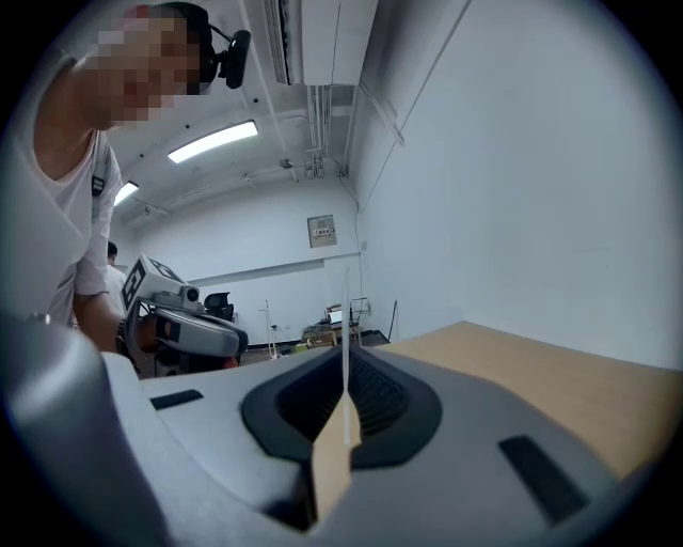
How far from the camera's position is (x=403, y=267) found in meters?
1.39

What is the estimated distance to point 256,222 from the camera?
2.55 meters

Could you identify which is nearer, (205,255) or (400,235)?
(400,235)

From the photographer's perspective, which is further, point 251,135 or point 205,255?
point 205,255

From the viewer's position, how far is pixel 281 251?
8.461 feet

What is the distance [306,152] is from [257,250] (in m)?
1.79

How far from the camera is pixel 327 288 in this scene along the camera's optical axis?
8.738ft

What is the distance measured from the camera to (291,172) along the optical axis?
91.37 inches

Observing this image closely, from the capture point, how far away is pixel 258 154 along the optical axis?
6.625 feet

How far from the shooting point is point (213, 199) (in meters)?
2.48

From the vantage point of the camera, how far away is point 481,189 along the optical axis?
506 millimetres

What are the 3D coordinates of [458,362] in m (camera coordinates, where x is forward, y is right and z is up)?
(0.421, 0.372, -0.300)

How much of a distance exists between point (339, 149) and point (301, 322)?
2913 mm

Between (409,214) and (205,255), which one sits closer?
(409,214)

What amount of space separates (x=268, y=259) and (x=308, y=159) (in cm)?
175.6

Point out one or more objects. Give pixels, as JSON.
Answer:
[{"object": "white card", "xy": [345, 314]}]

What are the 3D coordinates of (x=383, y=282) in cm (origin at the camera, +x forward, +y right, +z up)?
(196.4, 48.6, -14.3)

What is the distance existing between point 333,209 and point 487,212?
2.40 m
